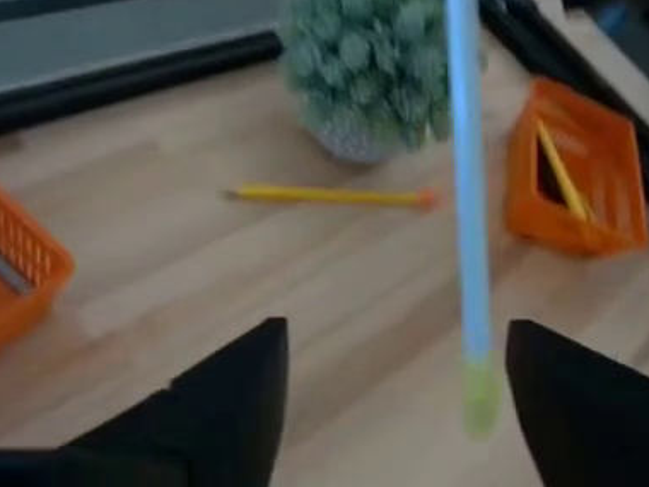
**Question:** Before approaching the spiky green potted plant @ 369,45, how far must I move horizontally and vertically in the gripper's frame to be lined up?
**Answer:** left by 2 mm, then up by 60 mm

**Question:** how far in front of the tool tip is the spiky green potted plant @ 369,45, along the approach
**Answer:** approx. 284 mm

